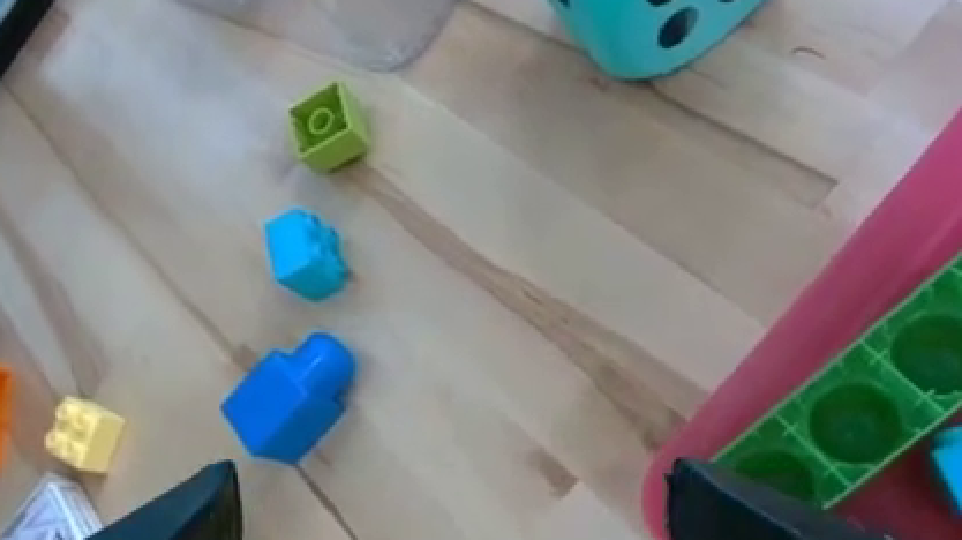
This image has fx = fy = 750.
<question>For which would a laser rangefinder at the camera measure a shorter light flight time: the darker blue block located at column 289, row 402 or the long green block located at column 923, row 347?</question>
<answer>the long green block</answer>
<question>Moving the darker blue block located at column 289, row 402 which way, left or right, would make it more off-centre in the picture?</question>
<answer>left</answer>
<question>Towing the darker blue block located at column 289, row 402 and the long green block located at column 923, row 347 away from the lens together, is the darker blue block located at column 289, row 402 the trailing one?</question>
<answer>no</answer>
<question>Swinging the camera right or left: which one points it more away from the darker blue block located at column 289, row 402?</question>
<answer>right</answer>
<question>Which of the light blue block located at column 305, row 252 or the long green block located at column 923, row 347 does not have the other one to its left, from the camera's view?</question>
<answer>the light blue block</answer>
